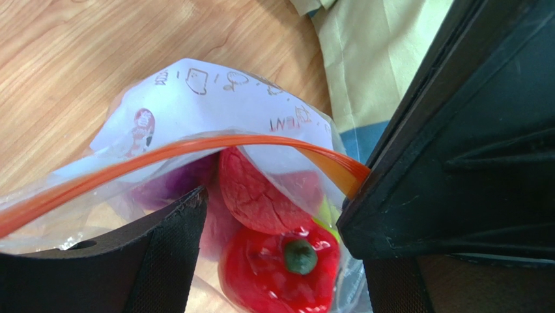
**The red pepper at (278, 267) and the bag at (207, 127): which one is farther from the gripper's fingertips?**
The bag.

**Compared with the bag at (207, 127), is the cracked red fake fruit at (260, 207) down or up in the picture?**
Down.

